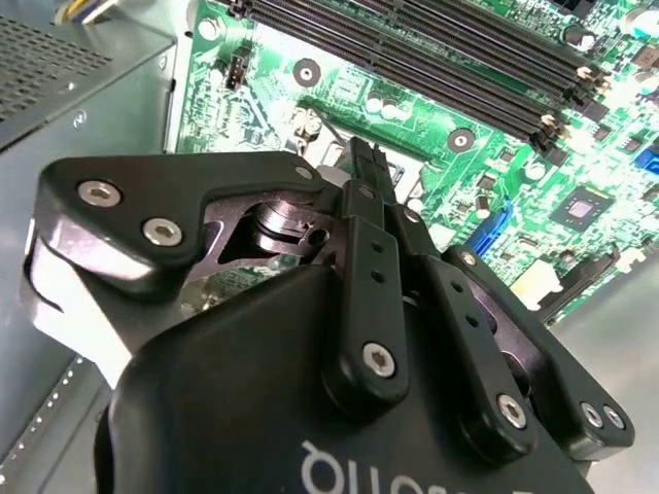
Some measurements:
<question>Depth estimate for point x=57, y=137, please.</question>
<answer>~11.7 centimetres</answer>
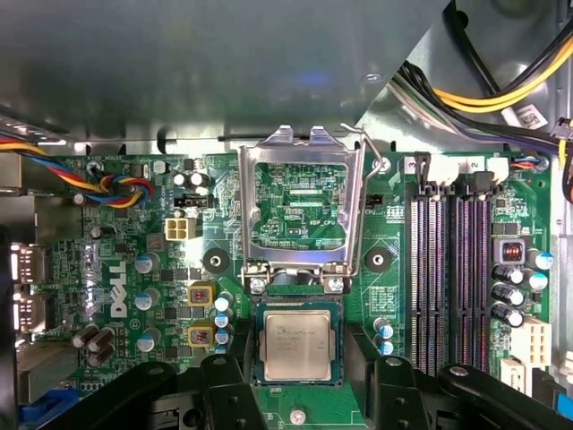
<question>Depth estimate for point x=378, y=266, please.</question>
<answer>~16.4 centimetres</answer>
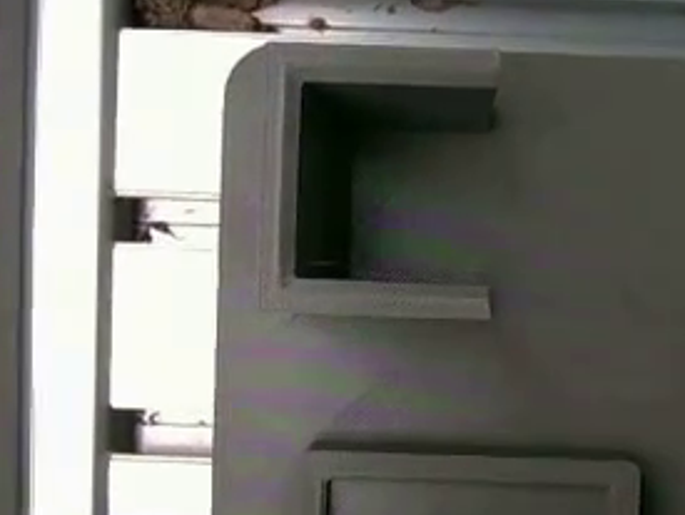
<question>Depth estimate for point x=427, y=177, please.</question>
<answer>~17.8 centimetres</answer>
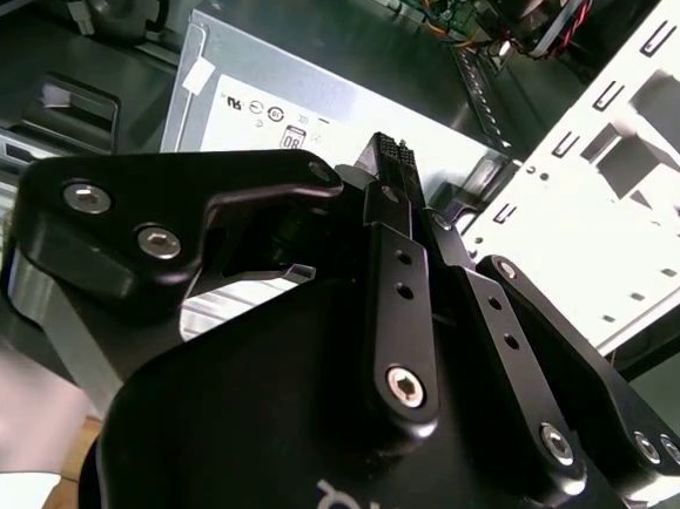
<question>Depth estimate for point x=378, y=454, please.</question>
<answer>~6.7 centimetres</answer>
